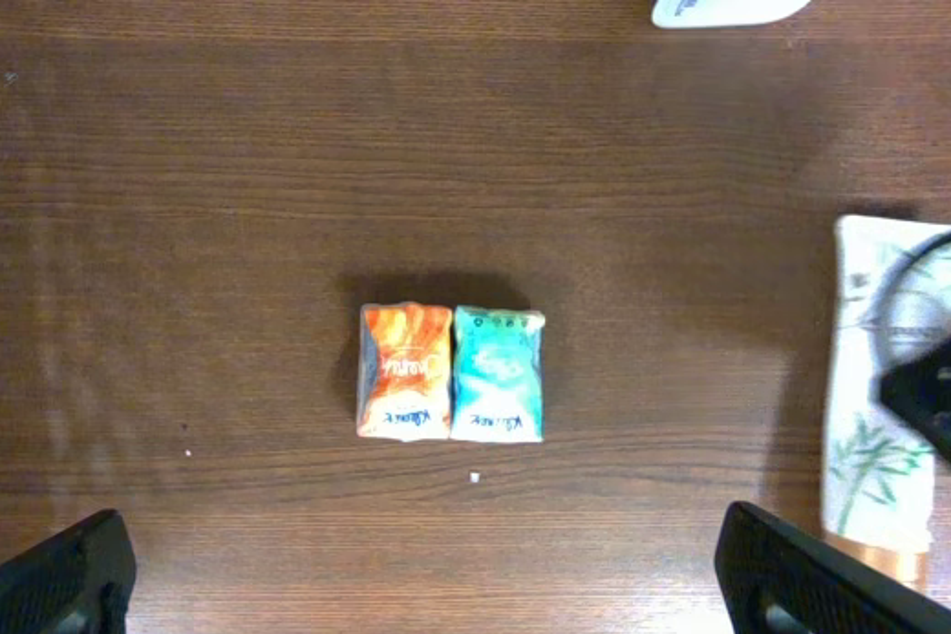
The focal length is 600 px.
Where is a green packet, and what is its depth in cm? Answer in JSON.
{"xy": [498, 335], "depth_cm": 32.5}
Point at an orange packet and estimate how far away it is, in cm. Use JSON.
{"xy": [405, 340], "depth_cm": 32.7}
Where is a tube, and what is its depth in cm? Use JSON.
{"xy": [876, 455], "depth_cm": 36.3}
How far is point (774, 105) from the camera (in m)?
0.358
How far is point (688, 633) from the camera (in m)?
0.373
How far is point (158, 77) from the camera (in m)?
0.343
